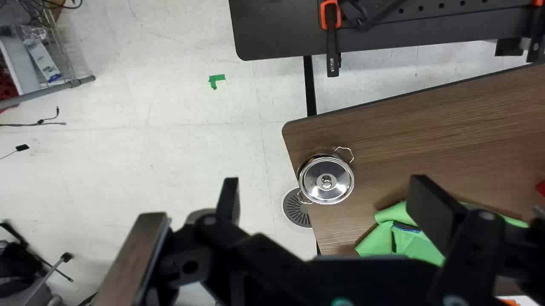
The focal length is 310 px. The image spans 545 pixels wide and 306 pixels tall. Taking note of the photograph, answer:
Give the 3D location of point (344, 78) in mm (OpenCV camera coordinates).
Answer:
(280, -302, 1242)

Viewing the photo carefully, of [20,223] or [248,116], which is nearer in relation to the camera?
[248,116]

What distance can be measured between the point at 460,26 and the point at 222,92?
1.043 metres

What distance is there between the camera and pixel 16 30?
1.295 m

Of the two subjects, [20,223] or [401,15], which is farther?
[20,223]

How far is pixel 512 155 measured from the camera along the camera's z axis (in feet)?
1.716

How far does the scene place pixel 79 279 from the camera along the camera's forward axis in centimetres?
225.5

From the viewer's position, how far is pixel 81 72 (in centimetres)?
151.3

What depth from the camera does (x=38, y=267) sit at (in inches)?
89.43

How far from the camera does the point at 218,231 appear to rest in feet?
0.351

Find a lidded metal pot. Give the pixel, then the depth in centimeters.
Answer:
[327, 180], 58.5 centimeters

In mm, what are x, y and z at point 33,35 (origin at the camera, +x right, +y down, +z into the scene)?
(-1044, -518, 1358)

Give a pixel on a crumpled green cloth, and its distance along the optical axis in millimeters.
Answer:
(409,238), 611 millimeters

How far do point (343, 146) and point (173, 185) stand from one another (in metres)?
1.282

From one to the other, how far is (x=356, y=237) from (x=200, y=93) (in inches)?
39.77

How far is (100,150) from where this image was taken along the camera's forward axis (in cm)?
169.2

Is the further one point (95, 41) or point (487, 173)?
point (95, 41)

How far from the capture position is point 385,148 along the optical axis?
57.1 cm

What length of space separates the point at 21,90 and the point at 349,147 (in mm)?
1427
